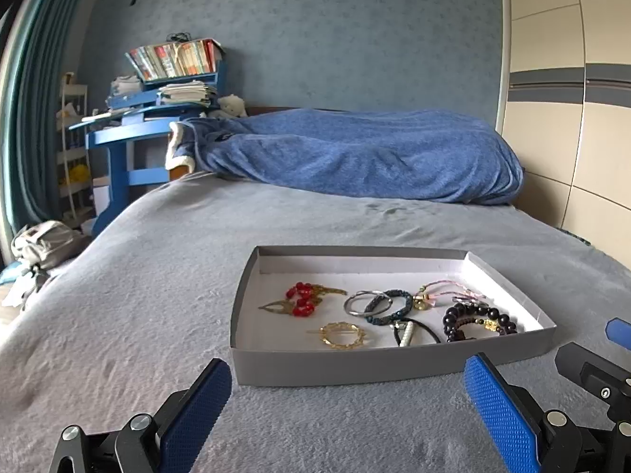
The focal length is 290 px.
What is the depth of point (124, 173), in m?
1.379
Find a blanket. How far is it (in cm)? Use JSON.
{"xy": [444, 156], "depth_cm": 101.1}
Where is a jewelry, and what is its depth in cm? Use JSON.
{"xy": [379, 295], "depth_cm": 31.8}
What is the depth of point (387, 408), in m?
0.188
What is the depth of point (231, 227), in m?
0.510
